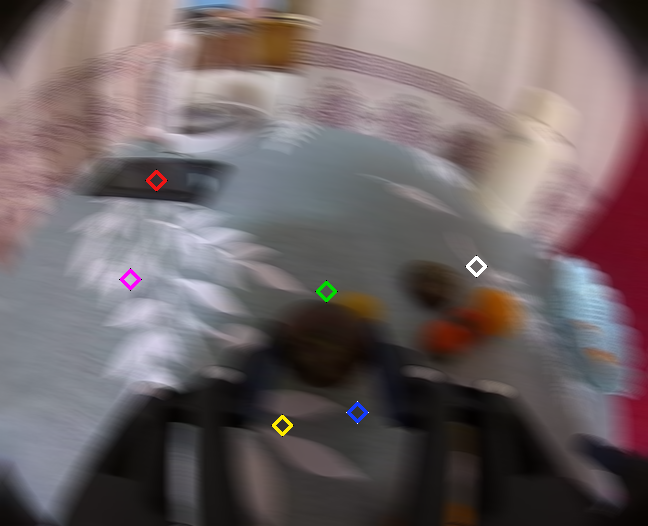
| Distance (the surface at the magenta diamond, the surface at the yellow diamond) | 5 inches |
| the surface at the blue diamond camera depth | 5 inches |
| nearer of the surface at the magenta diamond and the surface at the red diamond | The surface at the magenta diamond |
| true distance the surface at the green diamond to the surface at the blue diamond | 3 inches |
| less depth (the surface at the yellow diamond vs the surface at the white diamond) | The surface at the yellow diamond |
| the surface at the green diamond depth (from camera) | 7 inches |
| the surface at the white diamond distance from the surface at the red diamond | 14 inches |
